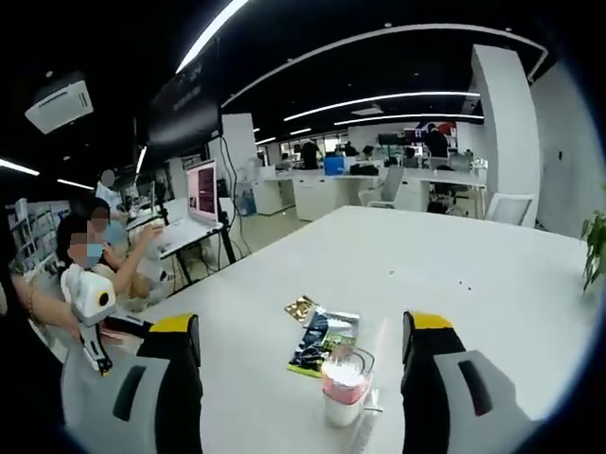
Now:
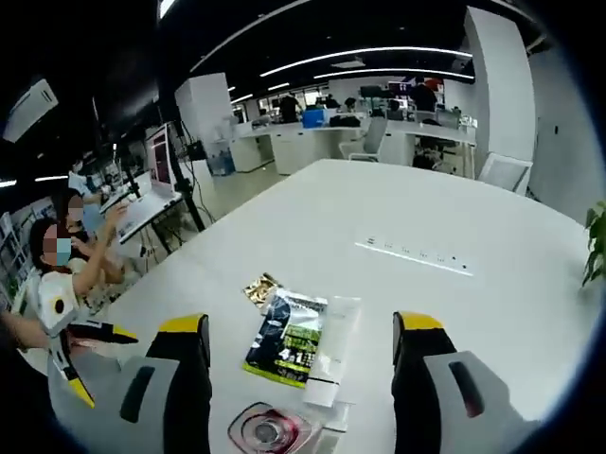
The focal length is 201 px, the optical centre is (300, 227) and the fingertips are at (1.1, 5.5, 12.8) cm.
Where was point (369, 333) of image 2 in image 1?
[394, 338]
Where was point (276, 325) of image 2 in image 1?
[317, 334]
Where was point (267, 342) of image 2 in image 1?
[309, 347]
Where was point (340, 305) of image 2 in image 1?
[370, 319]
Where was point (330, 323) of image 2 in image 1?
[362, 332]
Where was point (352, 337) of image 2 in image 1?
[380, 342]
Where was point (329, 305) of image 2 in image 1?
[361, 318]
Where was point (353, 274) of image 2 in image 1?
[379, 296]
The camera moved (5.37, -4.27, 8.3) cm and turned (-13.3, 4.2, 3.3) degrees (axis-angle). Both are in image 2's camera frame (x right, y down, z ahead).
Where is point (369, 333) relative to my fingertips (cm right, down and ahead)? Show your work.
Match in image 1: (394, 338)
Lens distortion: too large to triangulate
Estimated depth ≈ 26.2 cm
Right of the camera ≈ 10.6 cm
Down from the camera ≈ 16.1 cm
From the fingertips = (right, down, depth) - fingertips = (10.6, 16.1, 26.2) - (1.1, 5.5, 12.8) = (9.5, 10.6, 13.4) cm
Would closing now pinch that exact spot? no
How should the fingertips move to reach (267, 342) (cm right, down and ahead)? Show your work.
Match in image 1: (309, 347)
Lens distortion: large, but it has little effect on this depth
With the camera's turn undone = (309, 347) rotated by (13.3, -4.2, -3.3) degrees = (299, 290)
Disparity in y = 290 - 342 = -52 px
Pixels from centre = 290 - 227 = 63 px
Depth = (focal length * move down - pixels from centre * move ahead) / disparity = (201 * (-4.27) - 63 * 8.3) / (-52) = (-858.27 - 522.9) / (-52) = -1381.17 / (-52) = 26.6 cm
Right of the camera ≈ -4.9 cm
Down from the camera ≈ 17.5 cm
From the fingertips = (right, down, depth) - fingertips = (-4.9, 17.5, 26.6) - (1.1, 5.5, 12.8) = (-6.0, 12.0, 13.8) cm
Would closing now pinch that exact spot? no
